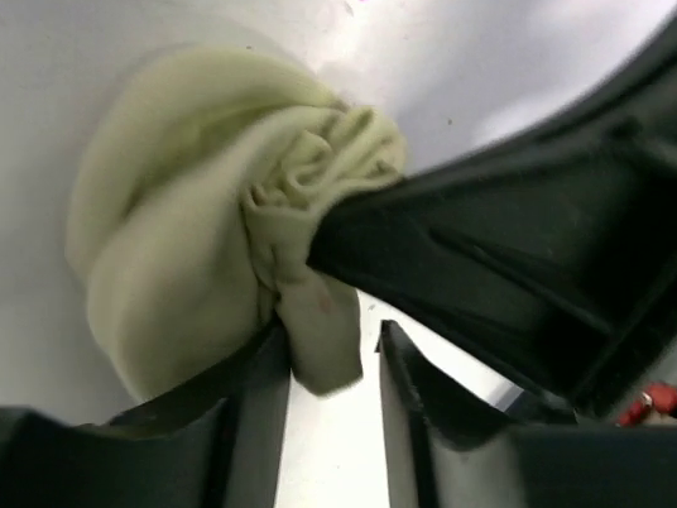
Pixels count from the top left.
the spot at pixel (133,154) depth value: 9.6 cm
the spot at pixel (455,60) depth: 18.0 cm
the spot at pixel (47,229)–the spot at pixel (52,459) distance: 7.5 cm
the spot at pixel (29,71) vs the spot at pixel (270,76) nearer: the spot at pixel (29,71)
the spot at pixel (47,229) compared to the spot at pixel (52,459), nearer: the spot at pixel (52,459)
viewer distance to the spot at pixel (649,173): 10.0 cm
